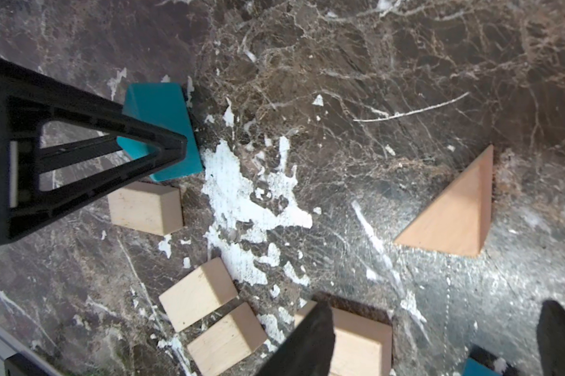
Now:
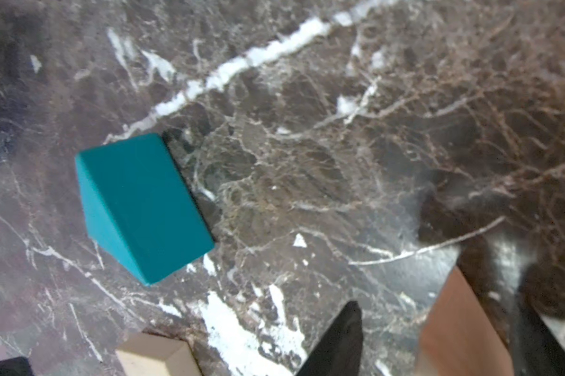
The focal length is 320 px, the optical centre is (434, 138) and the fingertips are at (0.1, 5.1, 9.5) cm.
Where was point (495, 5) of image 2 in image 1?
out of view
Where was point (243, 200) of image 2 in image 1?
[281, 64]
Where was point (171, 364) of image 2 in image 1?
[164, 200]
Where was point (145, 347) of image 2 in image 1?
[141, 187]
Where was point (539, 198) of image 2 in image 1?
[492, 81]
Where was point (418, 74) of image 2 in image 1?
out of view
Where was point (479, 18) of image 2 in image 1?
out of view
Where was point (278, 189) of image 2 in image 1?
[314, 58]
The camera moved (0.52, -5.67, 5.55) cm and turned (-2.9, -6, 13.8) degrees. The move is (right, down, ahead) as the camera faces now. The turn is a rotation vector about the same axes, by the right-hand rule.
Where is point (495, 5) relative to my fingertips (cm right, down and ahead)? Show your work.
In image 1: out of view, so can't triangulate
Estimated depth ≈ 8.3 cm
Right of the camera ≈ 1.6 cm
Down from the camera ≈ -3.2 cm
From the fingertips = (right, down, depth) - fingertips = (1.6, -3.2, 8.3) - (0.1, 5.1, 9.5) = (1.5, -8.3, -1.2) cm
Would the fingertips close on that exact spot? no
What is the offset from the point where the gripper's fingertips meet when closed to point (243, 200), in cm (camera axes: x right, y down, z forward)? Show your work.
In image 1: (281, 64)
Lens distortion: small, but non-square pixels can throw off triangulation
Estimated depth ≈ 14.3 cm
Right of the camera ≈ -8.5 cm
Down from the camera ≈ 2.6 cm
From the fingertips = (right, down, depth) - fingertips = (-8.5, 2.6, 14.3) - (0.1, 5.1, 9.5) = (-8.6, -2.5, 4.8) cm
Would the fingertips close on that exact spot? no
